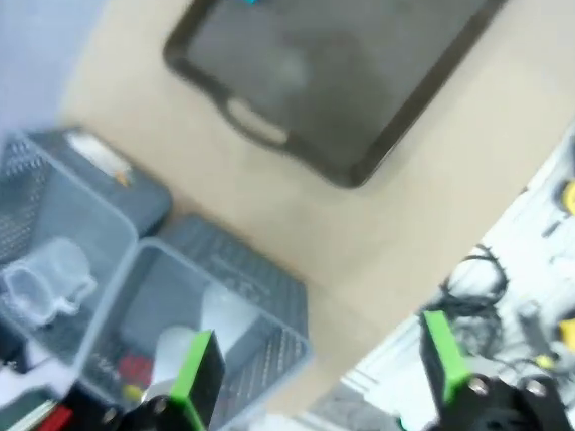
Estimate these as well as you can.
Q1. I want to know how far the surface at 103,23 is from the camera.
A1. Roughly 40.1 cm.

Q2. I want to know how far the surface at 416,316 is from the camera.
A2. Roughly 64.5 cm.

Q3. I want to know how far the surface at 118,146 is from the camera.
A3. Roughly 45.8 cm.

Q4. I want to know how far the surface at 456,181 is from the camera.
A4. Roughly 42.9 cm.

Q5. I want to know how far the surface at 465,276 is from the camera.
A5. Roughly 61.3 cm.

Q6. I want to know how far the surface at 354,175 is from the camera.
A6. Roughly 42.2 cm.

